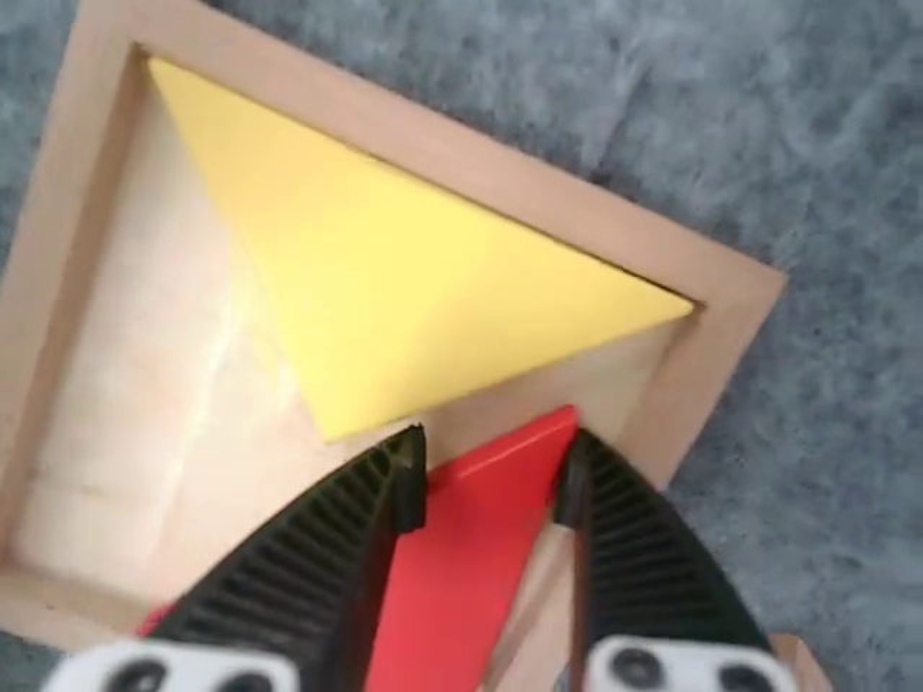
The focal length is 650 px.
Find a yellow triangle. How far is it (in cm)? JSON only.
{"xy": [391, 289], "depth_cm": 11.7}
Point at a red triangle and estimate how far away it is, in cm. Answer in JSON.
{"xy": [462, 578], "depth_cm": 12.8}
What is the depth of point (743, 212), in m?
0.115
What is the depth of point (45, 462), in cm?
13.2
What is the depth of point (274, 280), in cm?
11.7
